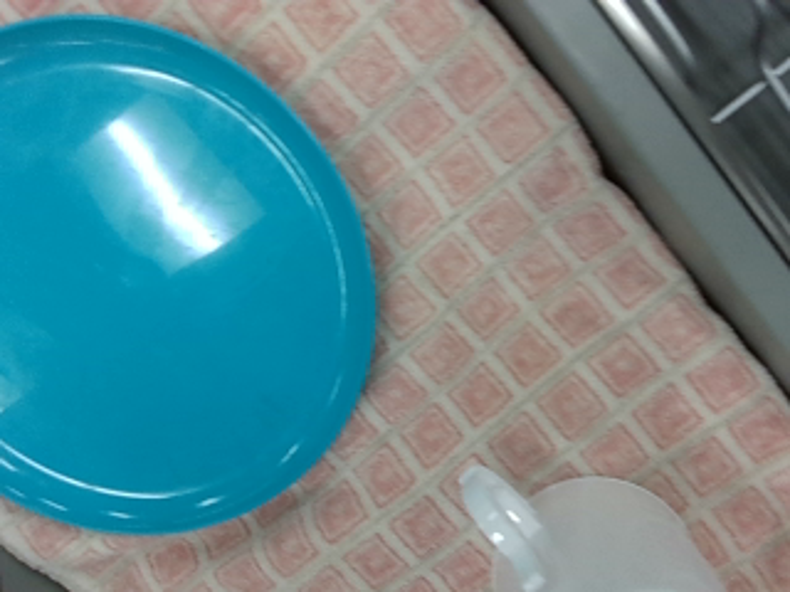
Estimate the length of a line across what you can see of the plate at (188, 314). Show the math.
Actual span ≈ 16.7 cm
Opposite edges: (187, 40), (187, 529)
Span in the image = 529 − 40 = 489 px
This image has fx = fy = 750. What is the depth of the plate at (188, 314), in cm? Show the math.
Distance = focal length × actual span ÷ span in the image = 750 × 16.7 ÷ 489 = 25.6 cm
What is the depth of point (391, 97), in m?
0.25
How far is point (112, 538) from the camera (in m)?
0.28
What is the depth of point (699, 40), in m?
0.30
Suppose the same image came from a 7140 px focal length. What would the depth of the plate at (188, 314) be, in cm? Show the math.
Distance = focal length × actual span ÷ span in the image = 7140 × 16.7 ÷ 489 = 243.8 cm
